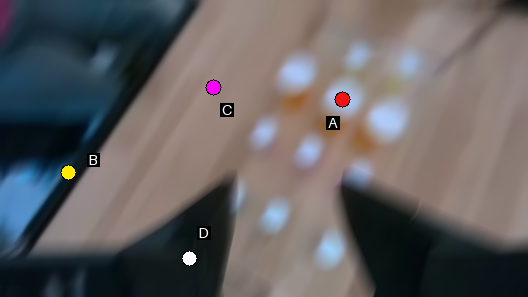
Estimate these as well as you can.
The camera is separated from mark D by 6.2 cm.
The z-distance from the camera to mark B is 44.0 cm.
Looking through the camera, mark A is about 32.9 cm away.
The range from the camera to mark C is 46.8 cm.
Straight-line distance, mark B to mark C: 27.9 cm.
